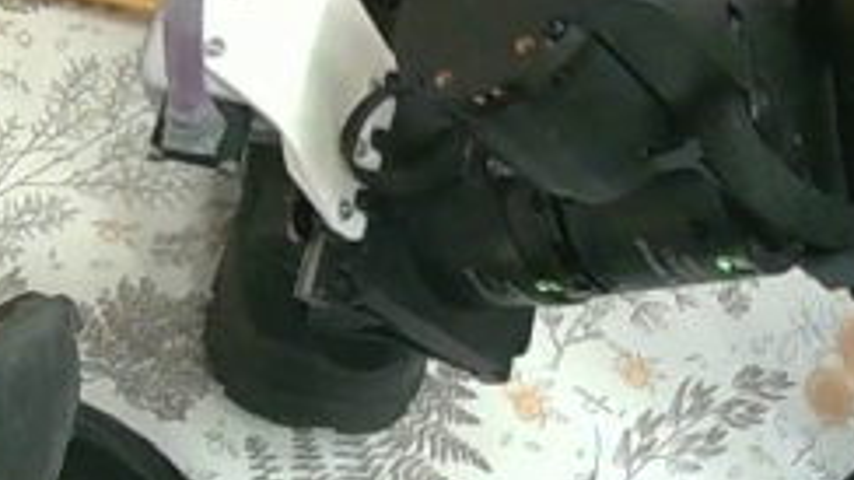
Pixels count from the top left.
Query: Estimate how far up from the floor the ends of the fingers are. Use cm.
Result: 39.1
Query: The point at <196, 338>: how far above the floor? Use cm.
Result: 0.0
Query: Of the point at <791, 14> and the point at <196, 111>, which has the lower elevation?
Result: point at <196, 111>
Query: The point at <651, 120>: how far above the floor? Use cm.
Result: 29.0
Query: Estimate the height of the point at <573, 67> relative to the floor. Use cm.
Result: 30.2
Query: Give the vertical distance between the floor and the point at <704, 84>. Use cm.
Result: 30.4
